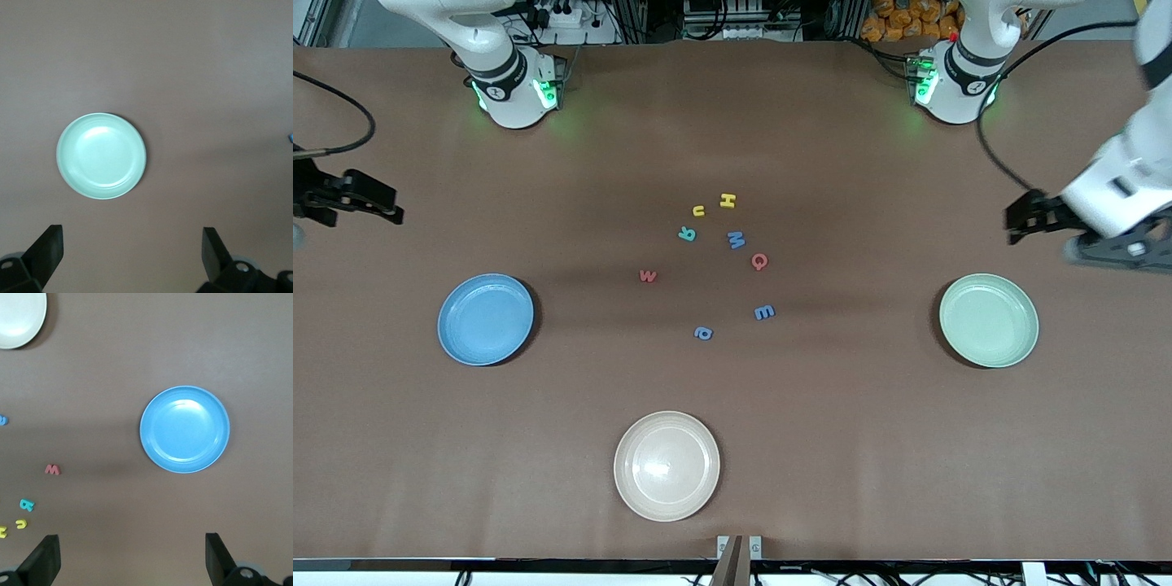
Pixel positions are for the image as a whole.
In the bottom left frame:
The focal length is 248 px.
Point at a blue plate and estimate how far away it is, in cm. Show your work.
Position in the image: (184, 430)
Edge pixels: (139, 429), (229, 429)
Apparent span = 229 − 139 = 90 px
True span ≈ 20.0 cm
Depth = focal length × true span / apparent span = 248 × 20.0 / 90 = 55.1 cm
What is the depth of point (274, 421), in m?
0.55
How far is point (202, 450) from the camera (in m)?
0.57
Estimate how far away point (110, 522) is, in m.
0.64
